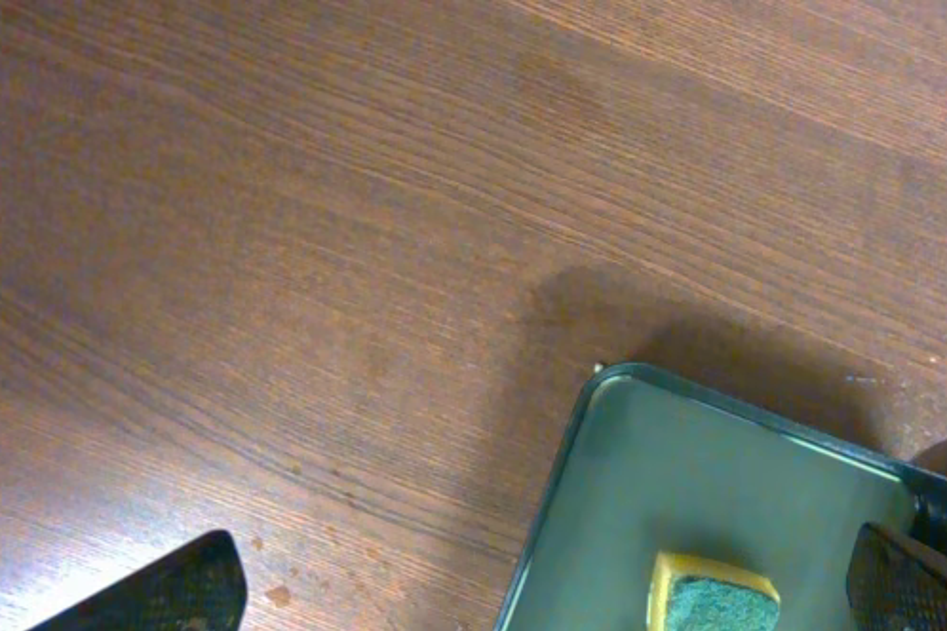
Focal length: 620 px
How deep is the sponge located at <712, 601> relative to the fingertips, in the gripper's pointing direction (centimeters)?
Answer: 13 cm
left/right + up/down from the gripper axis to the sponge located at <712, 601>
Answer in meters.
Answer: 0.07 m to the right, then 0.16 m down
